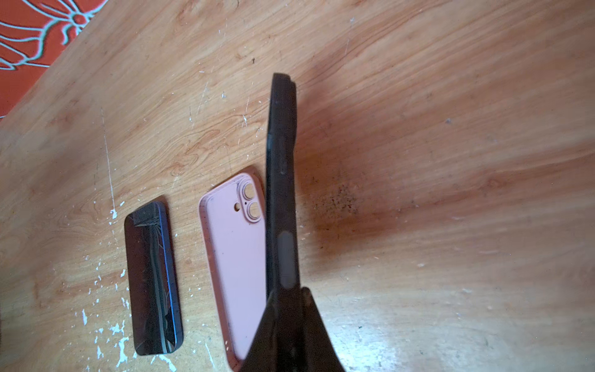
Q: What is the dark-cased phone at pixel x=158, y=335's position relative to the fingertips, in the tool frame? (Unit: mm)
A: 141 millimetres left, then 144 millimetres down, then 64 millimetres forward
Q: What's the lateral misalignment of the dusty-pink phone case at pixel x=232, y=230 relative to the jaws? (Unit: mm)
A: 58 millimetres left
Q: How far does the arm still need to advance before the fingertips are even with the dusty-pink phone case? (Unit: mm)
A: about 97 millimetres
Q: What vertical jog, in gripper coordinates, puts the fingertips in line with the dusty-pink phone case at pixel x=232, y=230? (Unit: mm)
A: 41 millimetres down
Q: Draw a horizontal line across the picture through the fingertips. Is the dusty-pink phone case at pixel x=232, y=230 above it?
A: yes
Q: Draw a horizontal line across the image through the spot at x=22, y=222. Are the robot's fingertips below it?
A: yes
